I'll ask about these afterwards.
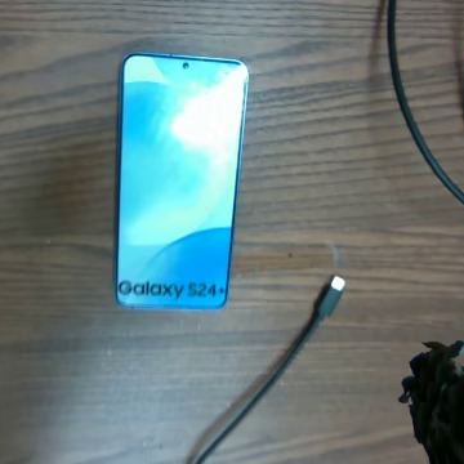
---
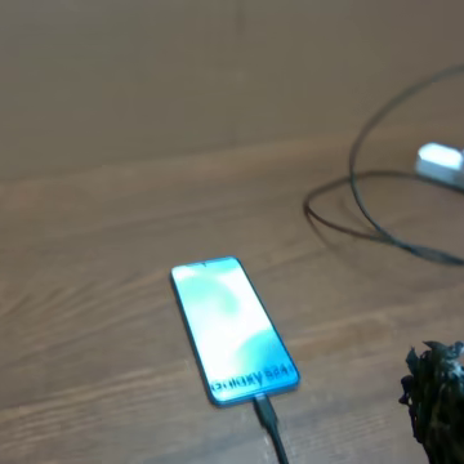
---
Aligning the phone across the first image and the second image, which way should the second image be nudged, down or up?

up

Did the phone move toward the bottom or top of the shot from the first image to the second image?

bottom

